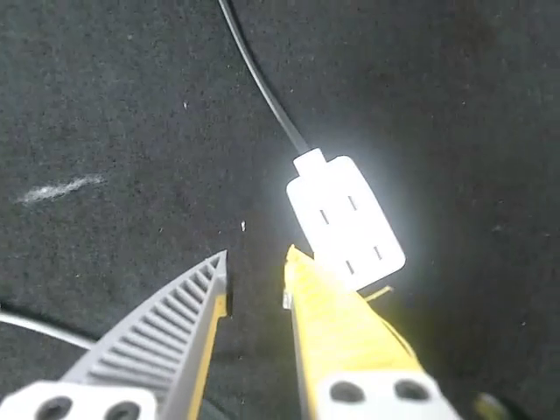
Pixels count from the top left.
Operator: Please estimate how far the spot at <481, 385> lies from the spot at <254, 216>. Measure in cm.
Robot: 12.2 cm
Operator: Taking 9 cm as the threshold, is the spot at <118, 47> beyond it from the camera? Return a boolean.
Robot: true
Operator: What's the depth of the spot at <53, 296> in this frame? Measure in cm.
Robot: 16.4 cm
